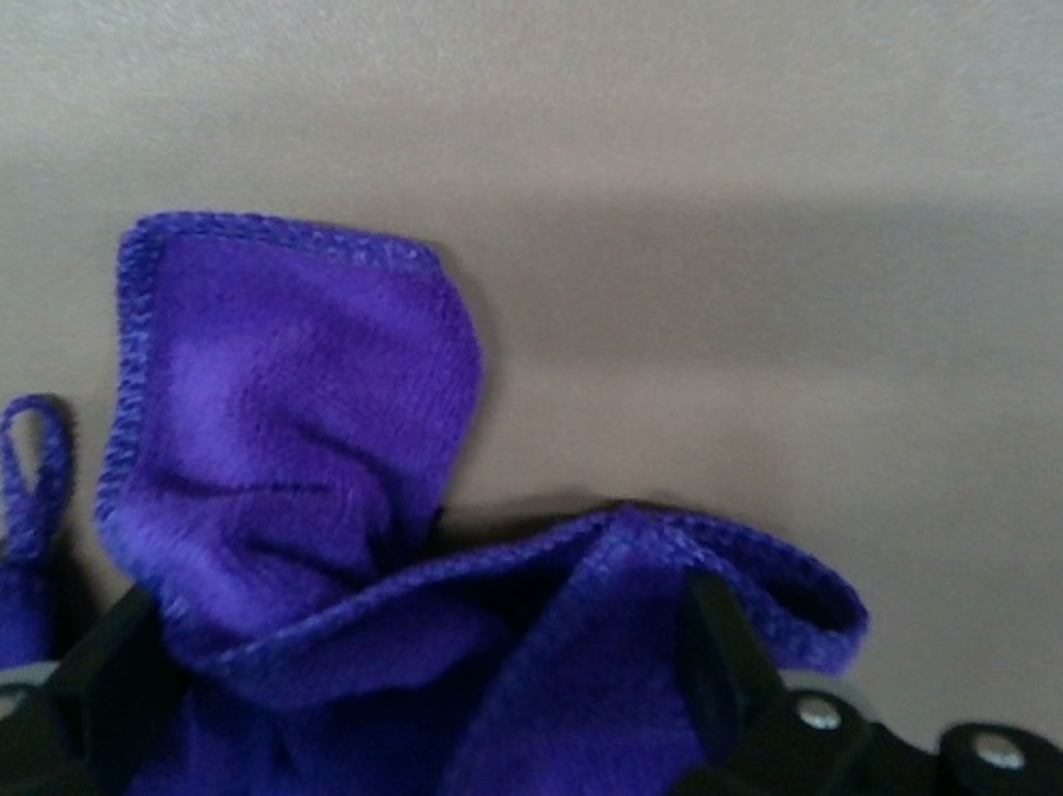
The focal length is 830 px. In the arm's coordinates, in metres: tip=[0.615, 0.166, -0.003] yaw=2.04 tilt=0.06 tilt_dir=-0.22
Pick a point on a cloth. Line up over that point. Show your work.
Cloth: pixel (301, 389)
Where the gripper would land: (444, 588)
Gap right in the picture ≈ -0.021 m
Gap up in the picture ≈ 0.047 m
Picture right, in the arm's axes = (cos(yaw), sin(yaw)) = (cos(2.04), sin(2.04)) = (-0.452, 0.892)
Picture up, in the arm's axes = (-sin(yaw), cos(yaw)) = (-0.892, -0.452)
Move = gap right × picture right + gap up × picture up = -0.021 × (-0.452, 0.892) + 0.047 × (-0.892, -0.452) = (-0.032, -0.040) m
New position = tip + move = (0.615, 0.166) + (-0.032, -0.040) = (0.583, 0.126) m
Length of the move = √((-0.032)² + (-0.040)²) = 0.051 m
Already lined up (within 0.02 m)? 0.051 ≥ 0.02, so no
